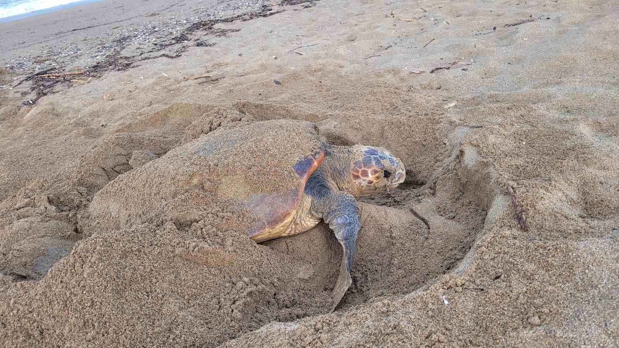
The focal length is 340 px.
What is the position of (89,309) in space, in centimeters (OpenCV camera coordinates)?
(-87, 53, 133)

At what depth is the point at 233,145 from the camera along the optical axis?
2117 millimetres

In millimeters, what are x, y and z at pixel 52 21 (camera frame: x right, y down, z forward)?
(-7930, -4720, 10461)

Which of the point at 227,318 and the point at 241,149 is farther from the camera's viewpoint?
the point at 241,149

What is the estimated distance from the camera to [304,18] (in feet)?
21.3

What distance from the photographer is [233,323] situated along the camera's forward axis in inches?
55.6

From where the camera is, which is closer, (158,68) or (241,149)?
(241,149)

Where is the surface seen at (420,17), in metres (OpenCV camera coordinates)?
(1.75, -2.46, 5.34)

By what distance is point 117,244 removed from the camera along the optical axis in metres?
1.52

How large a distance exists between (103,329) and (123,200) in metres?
0.95

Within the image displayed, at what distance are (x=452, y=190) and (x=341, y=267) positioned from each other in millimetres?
905

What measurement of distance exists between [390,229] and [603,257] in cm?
103

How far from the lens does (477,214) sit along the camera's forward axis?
73.5 inches

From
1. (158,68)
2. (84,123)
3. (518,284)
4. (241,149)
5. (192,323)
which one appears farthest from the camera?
(158,68)

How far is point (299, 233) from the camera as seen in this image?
2168mm

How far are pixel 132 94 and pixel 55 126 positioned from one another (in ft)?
2.92

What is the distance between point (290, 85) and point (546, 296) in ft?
10.8

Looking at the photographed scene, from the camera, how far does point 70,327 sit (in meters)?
1.31

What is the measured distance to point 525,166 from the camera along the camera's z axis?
1.87 meters

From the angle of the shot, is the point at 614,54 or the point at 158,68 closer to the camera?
the point at 614,54

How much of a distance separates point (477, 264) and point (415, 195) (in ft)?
3.62

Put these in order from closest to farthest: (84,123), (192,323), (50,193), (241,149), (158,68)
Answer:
(192,323)
(241,149)
(50,193)
(84,123)
(158,68)

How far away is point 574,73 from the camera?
291 centimetres
